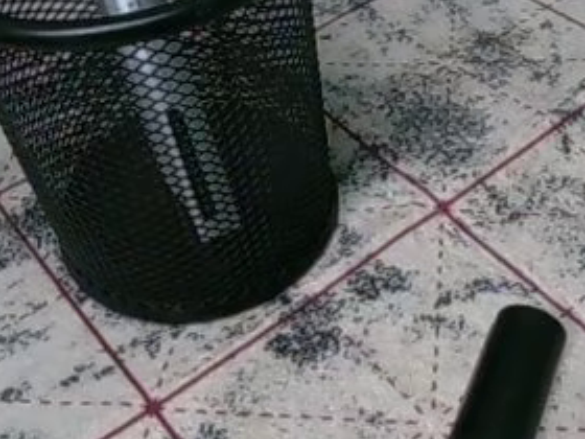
- Which is nearer to us in this shot, pixel column 134, row 36 or pixel column 147, row 337?
- Pixel column 134, row 36
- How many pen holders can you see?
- One
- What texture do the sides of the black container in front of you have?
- Open wire mesh
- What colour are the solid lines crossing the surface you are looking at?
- The solid lines are dark red.
- Check: pixel column 529, row 59 nearer than 10 cm to camera?
- No
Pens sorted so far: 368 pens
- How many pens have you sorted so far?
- 368 pens
- Could you figure out which of pixel column 264, row 312 and the pen holder near column 124, row 74 is farther away?
- Pixel column 264, row 312
- Work out whether pixel column 178, row 40 or pixel column 458, row 185 is the more distant one.
- Pixel column 458, row 185
